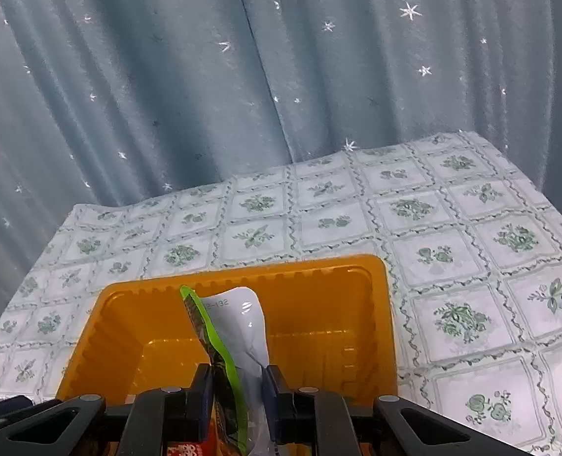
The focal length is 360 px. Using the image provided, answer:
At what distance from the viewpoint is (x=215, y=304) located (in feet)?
0.457

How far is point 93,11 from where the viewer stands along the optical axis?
48.5 centimetres

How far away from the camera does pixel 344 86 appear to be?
0.599 meters

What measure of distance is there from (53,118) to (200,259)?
41.7 centimetres

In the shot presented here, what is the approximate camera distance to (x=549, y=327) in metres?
0.257

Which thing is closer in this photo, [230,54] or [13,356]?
[13,356]

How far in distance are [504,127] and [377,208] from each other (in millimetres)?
439

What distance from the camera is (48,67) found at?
52.5 centimetres

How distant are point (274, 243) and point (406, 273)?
0.535ft

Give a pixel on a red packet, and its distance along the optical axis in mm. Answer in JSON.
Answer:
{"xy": [187, 455], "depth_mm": 223}

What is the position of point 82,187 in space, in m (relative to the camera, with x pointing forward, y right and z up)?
(0.658, -0.389, 0.093)

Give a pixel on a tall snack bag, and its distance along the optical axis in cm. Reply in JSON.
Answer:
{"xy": [219, 339], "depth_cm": 13.1}

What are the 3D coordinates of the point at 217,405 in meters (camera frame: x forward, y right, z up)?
(0.127, -0.023, -0.067)

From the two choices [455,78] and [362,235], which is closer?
[362,235]

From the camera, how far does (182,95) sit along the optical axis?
60.6 cm

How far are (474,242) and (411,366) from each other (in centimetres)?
16.9

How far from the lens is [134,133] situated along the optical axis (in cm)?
63.2

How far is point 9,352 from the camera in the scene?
15.65 inches

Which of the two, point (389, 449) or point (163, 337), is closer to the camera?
point (389, 449)
